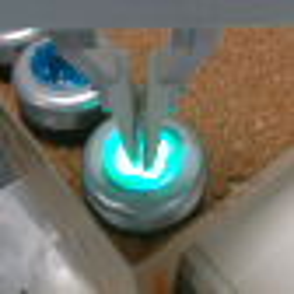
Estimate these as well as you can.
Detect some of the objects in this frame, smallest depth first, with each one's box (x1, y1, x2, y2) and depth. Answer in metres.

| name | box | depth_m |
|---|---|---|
| silver push light | [80, 119, 206, 231] | 0.181 |
| silver push light | [14, 38, 102, 130] | 0.211 |
| cardboard box | [0, 105, 290, 294] | 0.289 |
| cardboard box | [182, 147, 294, 294] | 0.308 |

